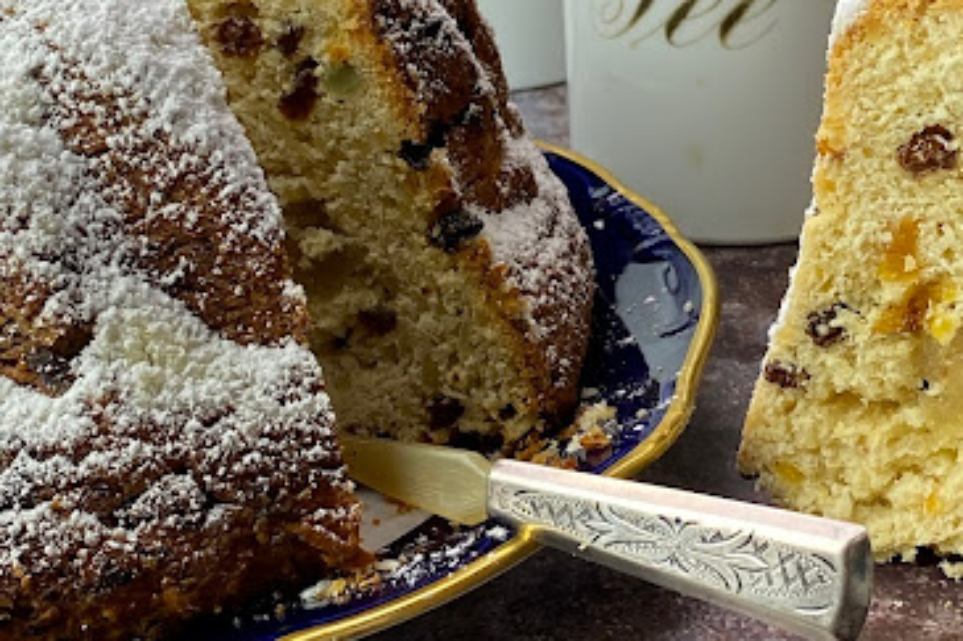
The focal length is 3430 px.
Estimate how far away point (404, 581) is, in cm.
59.3
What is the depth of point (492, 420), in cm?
67.7
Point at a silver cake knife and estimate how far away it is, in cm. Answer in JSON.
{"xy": [647, 531], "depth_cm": 57.6}
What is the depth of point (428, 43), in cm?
66.0
